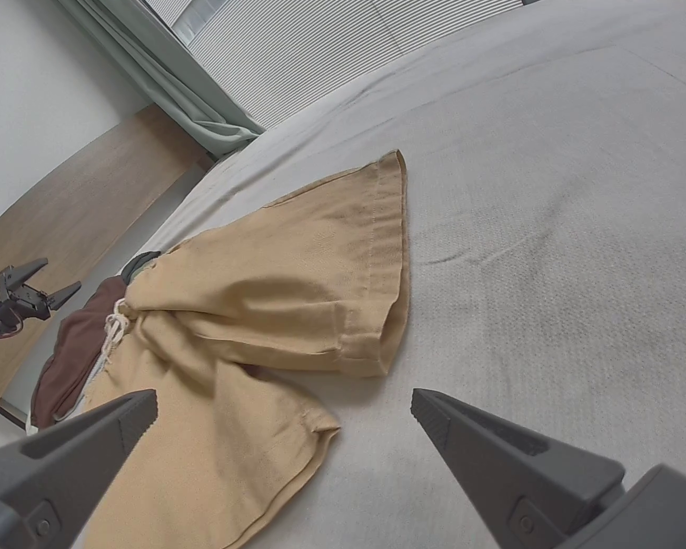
sensor-to-point at 67,401 distance (meters): 0.297
sensor-to-point at 332,506 distance (meters): 0.108
sensor-to-point at 315,398 distance (meters): 0.151
